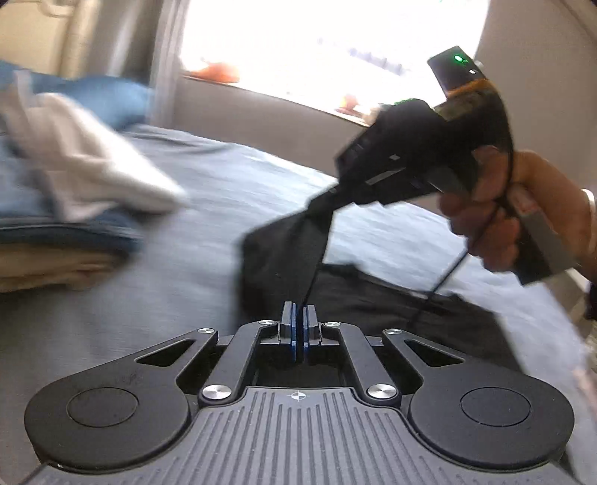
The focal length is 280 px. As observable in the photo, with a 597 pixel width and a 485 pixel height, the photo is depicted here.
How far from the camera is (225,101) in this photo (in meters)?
1.20

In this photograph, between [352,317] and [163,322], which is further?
[352,317]

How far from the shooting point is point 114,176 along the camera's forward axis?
26.2 centimetres

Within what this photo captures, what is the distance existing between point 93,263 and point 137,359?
25.0 centimetres

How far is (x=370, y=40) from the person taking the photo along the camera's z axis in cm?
143.7

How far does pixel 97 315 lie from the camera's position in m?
0.22

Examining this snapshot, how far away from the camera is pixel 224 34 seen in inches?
52.73

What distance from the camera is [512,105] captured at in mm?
1008

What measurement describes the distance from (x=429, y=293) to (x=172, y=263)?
39.7 cm

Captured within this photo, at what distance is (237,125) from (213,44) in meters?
0.68

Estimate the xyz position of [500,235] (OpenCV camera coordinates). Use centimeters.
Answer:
(13.1, -0.9, 15.1)

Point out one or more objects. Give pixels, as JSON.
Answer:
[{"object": "black garment", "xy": [284, 243]}, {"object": "bright window", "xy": [317, 45]}]

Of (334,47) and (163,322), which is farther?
(334,47)

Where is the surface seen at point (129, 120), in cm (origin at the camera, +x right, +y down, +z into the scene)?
(-50.9, -38.2, 65.5)

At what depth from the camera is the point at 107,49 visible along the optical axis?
740 millimetres

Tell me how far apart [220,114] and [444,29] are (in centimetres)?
154.3

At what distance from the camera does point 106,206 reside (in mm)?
258
